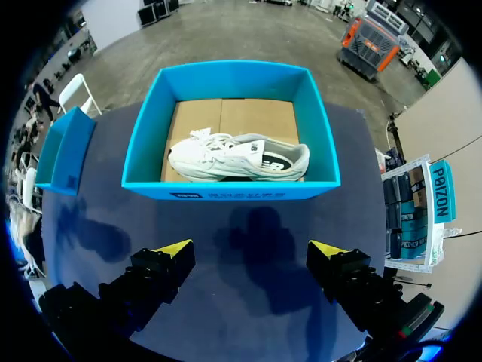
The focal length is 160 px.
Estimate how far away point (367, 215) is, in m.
0.38
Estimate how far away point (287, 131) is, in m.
0.40
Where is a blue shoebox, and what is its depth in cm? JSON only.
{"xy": [223, 79], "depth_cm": 33.5}
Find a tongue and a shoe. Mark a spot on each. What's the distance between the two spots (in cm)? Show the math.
Tongue: pixel (251, 150), depth: about 26.5 cm
Shoe: pixel (206, 157), depth: about 27.8 cm
Offset in the image plane: about 8.3 cm
Depth offset = 27.8 - 26.5 = 1.3 cm
Total distance = sqrt(offset in the image plane^2 + depth offset^2) = sqrt(8.3^2 + 1.3^2) = 8.4 cm
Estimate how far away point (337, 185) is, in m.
0.24
